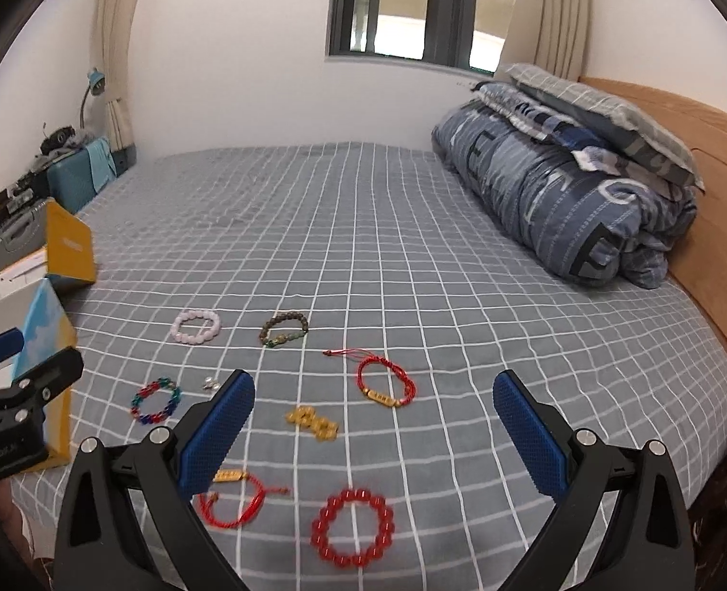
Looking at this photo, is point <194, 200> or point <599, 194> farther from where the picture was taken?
Point <194, 200> sits farther back.
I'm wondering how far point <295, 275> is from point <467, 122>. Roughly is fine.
About 77 cm, straight-line.
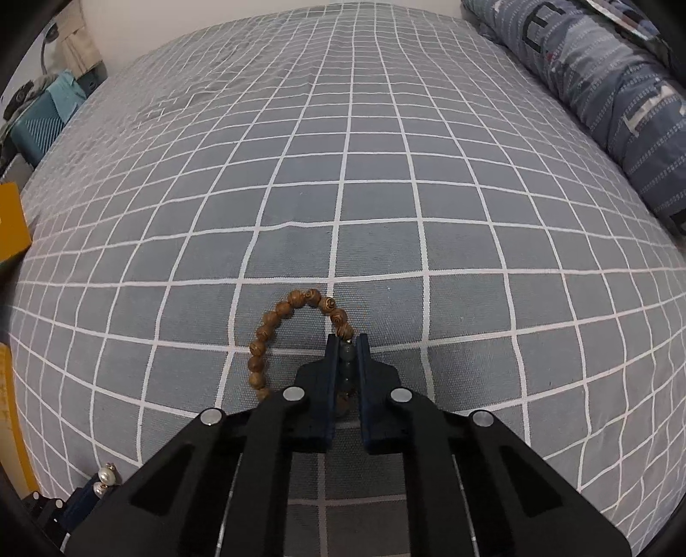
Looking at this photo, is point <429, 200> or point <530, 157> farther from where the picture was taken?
Point <530, 157> sits farther back.
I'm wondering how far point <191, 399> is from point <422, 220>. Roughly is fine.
About 16 cm, straight-line.
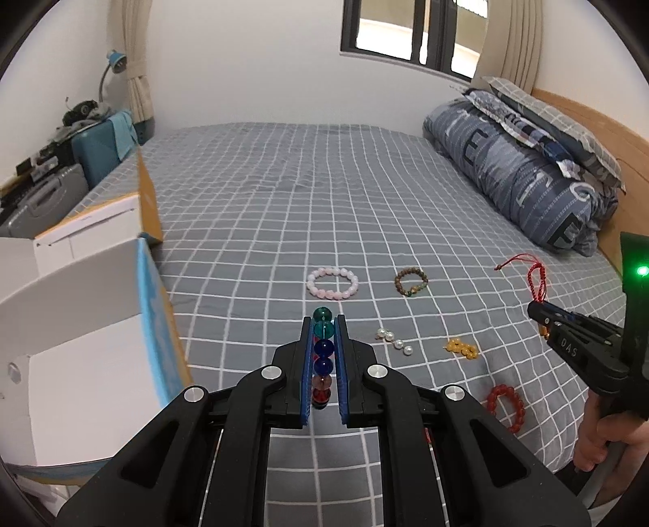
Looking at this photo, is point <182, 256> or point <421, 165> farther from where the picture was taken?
Point <421, 165> sits farther back.
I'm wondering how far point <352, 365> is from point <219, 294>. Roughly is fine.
About 30 cm, straight-line.
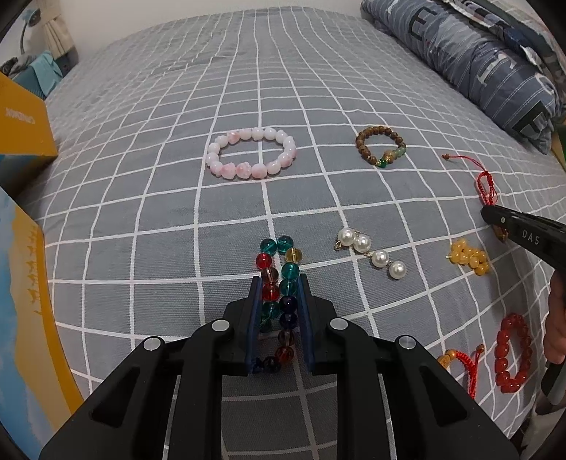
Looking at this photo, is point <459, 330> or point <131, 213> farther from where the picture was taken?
Point <131, 213> sits farther back.
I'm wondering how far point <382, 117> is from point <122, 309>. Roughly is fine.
About 33 cm, straight-line.
